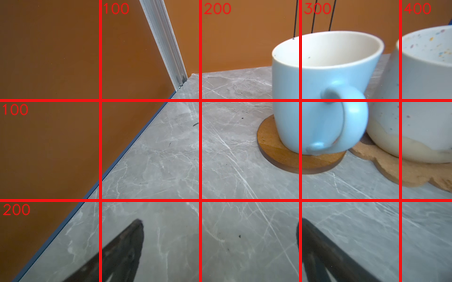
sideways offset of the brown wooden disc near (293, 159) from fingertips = Right: 9.1 cm.
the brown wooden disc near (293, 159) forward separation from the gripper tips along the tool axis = 9.9 cm.
